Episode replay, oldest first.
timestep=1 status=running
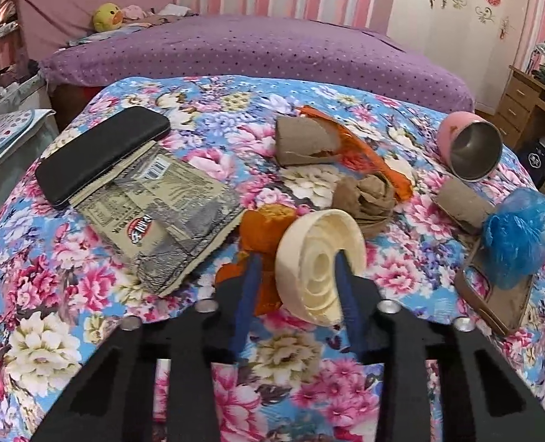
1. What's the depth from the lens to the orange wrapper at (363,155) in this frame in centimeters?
Approx. 20.0cm.
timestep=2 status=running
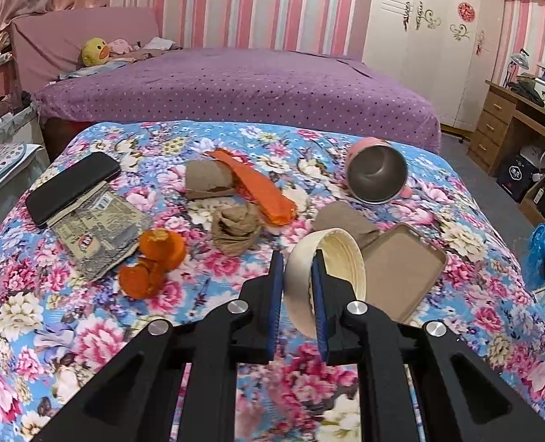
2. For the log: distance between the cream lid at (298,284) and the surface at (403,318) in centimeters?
Approx. 13.3cm.
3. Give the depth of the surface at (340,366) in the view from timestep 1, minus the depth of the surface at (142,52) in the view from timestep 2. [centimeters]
-147.7cm.
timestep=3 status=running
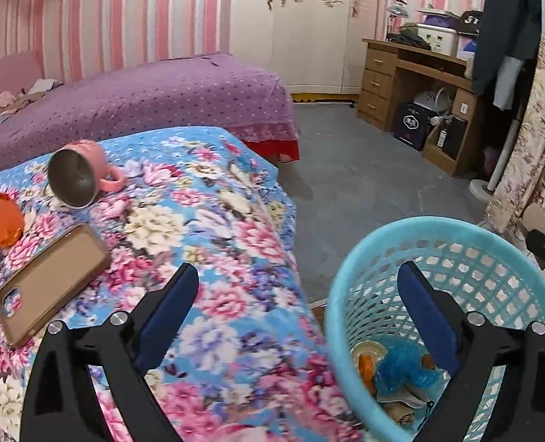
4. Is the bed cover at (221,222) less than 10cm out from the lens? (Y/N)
N.
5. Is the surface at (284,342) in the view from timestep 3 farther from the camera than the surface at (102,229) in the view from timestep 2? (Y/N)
N.
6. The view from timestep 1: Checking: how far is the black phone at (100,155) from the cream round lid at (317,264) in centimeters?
Approx. 21.4cm.
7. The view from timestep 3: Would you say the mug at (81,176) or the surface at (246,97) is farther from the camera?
The surface at (246,97).
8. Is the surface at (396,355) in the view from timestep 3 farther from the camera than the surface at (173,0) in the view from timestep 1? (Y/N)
N.
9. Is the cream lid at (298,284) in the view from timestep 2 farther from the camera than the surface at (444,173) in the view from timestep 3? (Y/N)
N.
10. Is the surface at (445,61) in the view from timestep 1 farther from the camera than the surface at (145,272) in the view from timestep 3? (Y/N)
Y.
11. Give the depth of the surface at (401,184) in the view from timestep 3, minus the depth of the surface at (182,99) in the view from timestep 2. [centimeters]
36.5cm.
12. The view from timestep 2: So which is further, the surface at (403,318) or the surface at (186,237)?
The surface at (186,237).
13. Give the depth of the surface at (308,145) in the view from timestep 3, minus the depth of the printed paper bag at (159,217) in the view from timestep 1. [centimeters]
140.9cm.
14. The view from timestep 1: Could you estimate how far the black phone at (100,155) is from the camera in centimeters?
Approx. 19.9cm.
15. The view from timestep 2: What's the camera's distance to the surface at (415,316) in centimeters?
Approx. 19.1cm.
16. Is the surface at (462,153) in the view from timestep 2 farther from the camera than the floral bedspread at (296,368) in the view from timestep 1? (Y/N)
Y.
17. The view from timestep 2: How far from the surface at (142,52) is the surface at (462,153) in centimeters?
Approx. 296.1cm.
